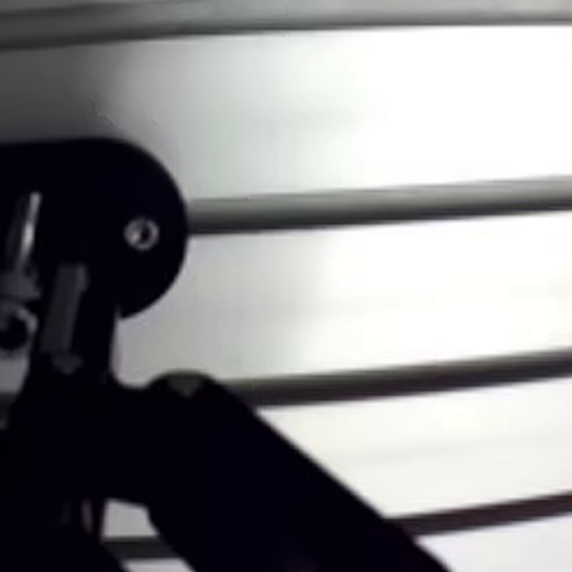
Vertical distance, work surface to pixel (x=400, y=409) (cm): 0.0
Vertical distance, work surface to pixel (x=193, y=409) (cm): 10.1
